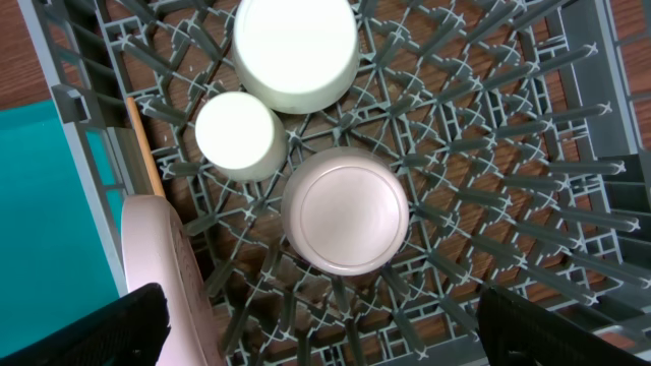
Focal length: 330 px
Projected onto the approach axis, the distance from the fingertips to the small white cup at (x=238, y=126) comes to 162mm.
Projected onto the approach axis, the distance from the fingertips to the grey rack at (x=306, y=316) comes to 191mm.
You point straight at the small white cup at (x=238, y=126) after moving 62mm to the left and 8mm up.
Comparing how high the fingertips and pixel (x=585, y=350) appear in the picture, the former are higher.
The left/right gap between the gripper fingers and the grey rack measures 18mm to the left.
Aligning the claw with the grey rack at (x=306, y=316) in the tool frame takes 18mm to the left and 209mm down.
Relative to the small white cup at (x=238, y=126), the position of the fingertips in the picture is lower.
